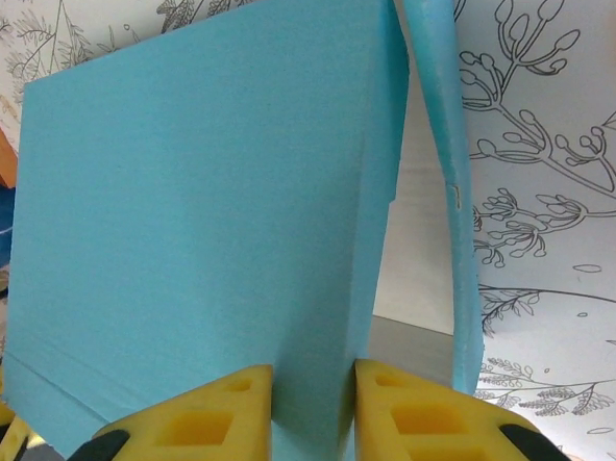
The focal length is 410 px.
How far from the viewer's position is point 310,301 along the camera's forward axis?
0.087m

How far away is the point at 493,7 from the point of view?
9.6 cm

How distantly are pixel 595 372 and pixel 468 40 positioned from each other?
0.399ft

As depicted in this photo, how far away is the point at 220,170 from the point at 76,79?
0.313 feet

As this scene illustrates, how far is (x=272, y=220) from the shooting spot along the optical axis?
0.308 feet

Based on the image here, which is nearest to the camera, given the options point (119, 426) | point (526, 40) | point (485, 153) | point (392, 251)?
point (119, 426)

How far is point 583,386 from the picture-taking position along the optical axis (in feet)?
0.488

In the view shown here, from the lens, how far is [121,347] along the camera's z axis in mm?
134

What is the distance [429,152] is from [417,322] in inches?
3.27

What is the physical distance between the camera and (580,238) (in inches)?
4.62

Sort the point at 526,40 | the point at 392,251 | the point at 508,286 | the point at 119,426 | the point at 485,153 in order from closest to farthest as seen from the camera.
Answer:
the point at 119,426 → the point at 526,40 → the point at 485,153 → the point at 508,286 → the point at 392,251

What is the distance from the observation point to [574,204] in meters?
0.112

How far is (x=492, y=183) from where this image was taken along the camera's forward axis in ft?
0.402

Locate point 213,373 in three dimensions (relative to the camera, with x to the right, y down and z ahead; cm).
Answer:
(-2.5, 3.7, 10.6)

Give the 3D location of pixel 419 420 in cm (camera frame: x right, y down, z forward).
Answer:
(2.0, 3.4, 7.3)

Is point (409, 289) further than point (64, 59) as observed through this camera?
No

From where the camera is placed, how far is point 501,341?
158 millimetres

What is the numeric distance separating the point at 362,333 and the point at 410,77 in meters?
0.070

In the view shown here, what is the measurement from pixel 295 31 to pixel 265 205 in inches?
1.58

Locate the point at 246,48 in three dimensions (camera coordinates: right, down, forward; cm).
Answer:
(-1.5, -4.5, 10.0)

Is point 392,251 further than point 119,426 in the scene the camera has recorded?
Yes

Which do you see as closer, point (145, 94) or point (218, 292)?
point (218, 292)

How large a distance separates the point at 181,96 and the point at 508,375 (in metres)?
0.162
